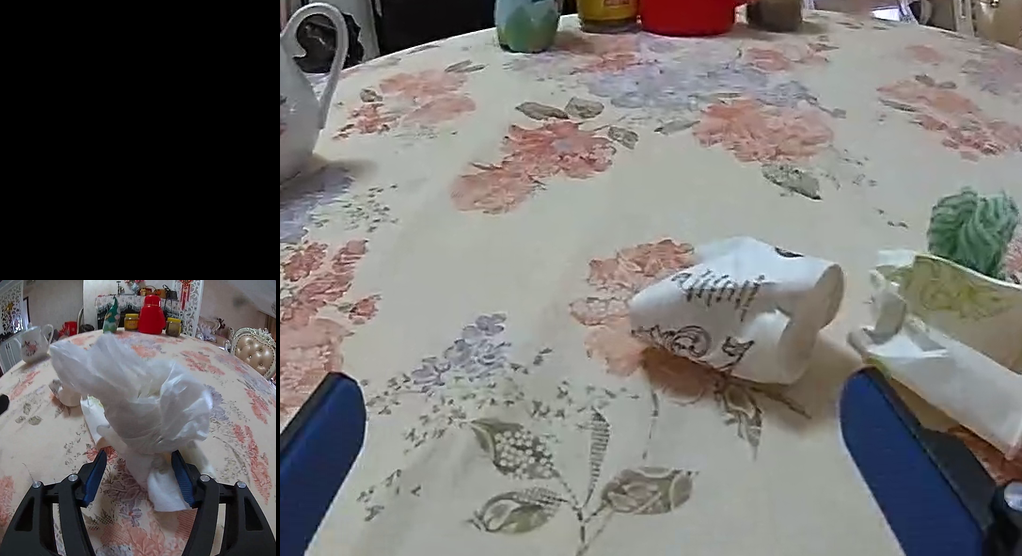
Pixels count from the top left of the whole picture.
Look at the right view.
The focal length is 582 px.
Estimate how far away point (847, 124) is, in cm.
46.1
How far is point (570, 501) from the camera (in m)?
0.179
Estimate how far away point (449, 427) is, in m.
0.209
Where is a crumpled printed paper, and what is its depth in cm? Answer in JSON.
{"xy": [738, 308], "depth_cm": 20.8}
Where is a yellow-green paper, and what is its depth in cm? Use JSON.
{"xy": [973, 303], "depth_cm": 18.9}
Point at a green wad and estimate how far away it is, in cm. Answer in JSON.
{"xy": [973, 227], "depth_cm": 19.9}
